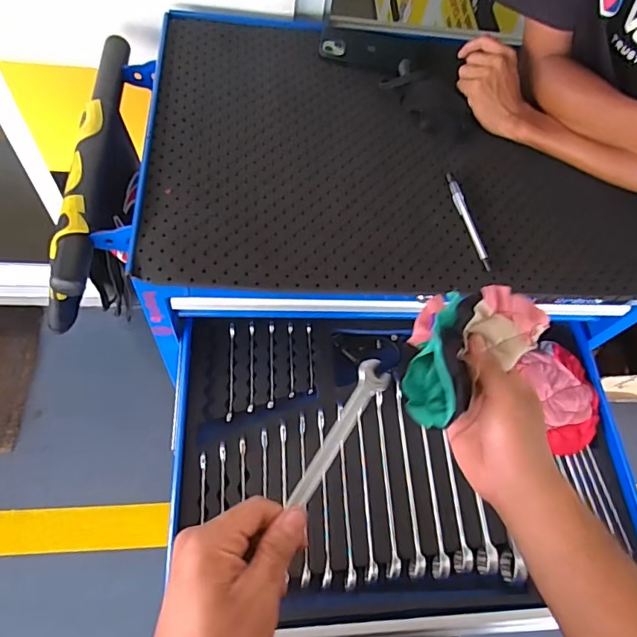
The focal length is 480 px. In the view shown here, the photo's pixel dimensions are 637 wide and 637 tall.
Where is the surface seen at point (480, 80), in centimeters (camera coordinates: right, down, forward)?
(22.0, -32.2, 65.3)

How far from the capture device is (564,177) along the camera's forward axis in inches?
26.40

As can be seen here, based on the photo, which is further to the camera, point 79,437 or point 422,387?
point 79,437

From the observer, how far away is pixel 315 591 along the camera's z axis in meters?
0.544

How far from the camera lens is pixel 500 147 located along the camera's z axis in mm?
676

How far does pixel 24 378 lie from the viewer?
54.94 inches

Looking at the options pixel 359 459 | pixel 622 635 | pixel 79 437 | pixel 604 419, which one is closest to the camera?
pixel 622 635

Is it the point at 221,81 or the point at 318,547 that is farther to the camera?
the point at 221,81

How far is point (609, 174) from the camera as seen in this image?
2.131 feet

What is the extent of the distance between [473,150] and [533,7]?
0.653ft

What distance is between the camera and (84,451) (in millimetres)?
1341

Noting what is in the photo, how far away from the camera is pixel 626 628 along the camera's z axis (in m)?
0.313

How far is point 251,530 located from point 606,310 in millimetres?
570

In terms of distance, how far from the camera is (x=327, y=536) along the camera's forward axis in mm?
569

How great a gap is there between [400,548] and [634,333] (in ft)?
4.772

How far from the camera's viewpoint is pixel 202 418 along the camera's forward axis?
618mm

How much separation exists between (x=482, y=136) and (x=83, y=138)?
546 millimetres

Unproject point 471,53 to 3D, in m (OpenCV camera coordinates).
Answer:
(0.222, -0.384, 0.696)

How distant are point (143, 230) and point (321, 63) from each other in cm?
39.8

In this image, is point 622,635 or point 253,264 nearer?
point 622,635

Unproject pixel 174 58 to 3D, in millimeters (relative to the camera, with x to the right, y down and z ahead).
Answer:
(-206, -373, 690)

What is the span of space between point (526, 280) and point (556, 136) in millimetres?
234

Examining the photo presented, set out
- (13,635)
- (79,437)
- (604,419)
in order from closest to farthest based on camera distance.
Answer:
(604,419), (13,635), (79,437)
